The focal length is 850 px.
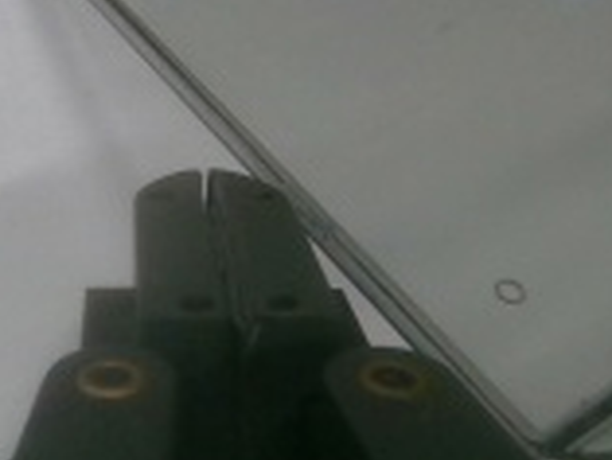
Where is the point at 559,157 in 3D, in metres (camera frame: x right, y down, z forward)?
(0.037, -0.011, 0.139)

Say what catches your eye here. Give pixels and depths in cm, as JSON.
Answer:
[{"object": "lid", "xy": [547, 52], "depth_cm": 15.8}]

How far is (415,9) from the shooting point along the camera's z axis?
0.515ft

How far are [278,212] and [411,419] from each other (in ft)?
0.10

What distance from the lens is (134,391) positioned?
0.07m

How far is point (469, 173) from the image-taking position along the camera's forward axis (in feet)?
0.42

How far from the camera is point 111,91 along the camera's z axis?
5.18 inches

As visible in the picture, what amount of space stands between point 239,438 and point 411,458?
19 mm

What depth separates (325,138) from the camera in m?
0.12

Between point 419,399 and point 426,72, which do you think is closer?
point 419,399

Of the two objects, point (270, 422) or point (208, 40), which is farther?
point (208, 40)

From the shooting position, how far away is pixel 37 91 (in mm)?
127

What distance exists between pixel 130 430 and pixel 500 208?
0.07 metres

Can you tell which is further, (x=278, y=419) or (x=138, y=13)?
(x=138, y=13)

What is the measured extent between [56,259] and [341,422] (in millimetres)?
62

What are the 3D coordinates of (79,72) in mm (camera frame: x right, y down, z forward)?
(-36, -25, 131)

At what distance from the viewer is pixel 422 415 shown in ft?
0.23

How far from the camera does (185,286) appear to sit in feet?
0.27
